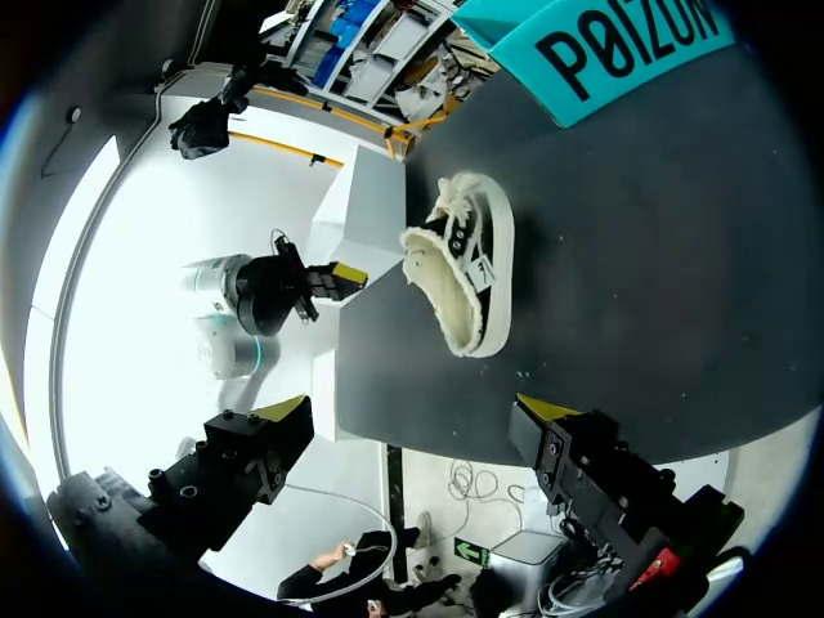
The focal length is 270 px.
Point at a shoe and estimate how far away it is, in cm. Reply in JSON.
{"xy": [458, 254], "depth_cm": 29.5}
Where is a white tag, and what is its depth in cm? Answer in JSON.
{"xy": [479, 271], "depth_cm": 30.2}
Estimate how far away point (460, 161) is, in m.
0.456
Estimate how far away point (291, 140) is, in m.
1.656
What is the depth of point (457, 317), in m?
0.342
